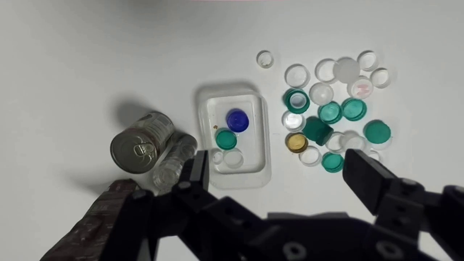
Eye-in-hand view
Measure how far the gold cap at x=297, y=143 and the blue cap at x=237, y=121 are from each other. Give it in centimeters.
12.1 cm or so.

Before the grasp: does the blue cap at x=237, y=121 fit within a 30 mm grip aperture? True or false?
False.

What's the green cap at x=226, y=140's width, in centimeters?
The green cap at x=226, y=140: about 4.2 cm.

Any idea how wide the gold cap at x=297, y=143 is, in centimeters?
Probably around 4.3 cm.

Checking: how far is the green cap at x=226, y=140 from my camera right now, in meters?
I'd say 0.472 m.

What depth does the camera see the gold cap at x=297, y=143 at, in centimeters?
47.3 cm, roughly.

